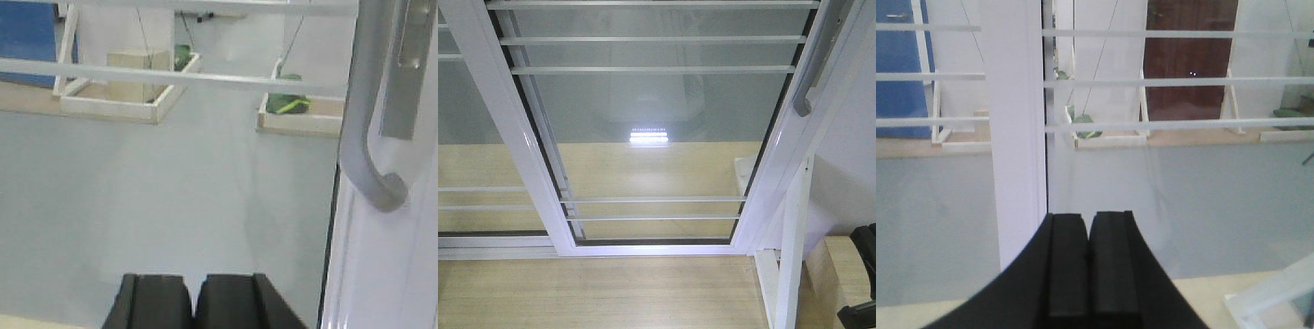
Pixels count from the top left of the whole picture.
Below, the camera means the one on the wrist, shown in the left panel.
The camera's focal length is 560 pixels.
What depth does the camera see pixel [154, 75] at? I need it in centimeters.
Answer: 52.0 cm, roughly.
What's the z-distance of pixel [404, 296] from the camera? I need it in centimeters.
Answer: About 55.7 cm.
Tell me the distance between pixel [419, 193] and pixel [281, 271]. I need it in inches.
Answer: Around 6.6 in.
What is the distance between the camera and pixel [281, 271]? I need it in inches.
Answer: Roughly 23.8 in.
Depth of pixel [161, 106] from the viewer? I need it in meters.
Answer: Looks like 0.533 m.
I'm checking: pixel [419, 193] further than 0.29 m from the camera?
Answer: Yes.
